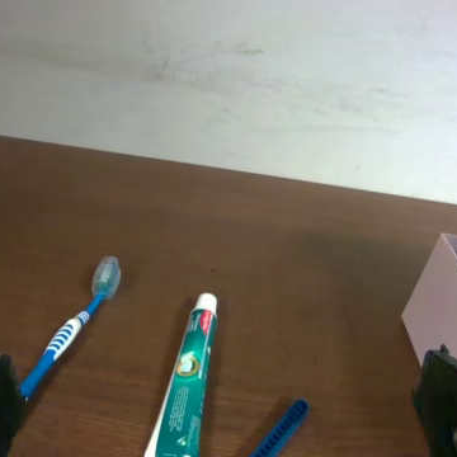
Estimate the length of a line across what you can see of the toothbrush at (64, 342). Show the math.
True size ≈ 12.9 cm
Opposite edges: (27, 400), (117, 262)
Size in pixels = √((117 − 27)² + (400 − 262)²) = 165 px
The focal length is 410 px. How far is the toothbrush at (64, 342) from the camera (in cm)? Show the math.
Distance = focal length × true size ÷ size in pixels = 410 × 12.9 ÷ 165 = 32.1 cm
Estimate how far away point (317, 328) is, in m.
0.355
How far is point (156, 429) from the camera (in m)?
0.252
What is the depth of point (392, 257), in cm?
47.0
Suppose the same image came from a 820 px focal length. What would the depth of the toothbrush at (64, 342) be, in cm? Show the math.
Distance = focal length × true size ÷ size in pixels = 820 × 12.9 ÷ 165 = 64.1 cm
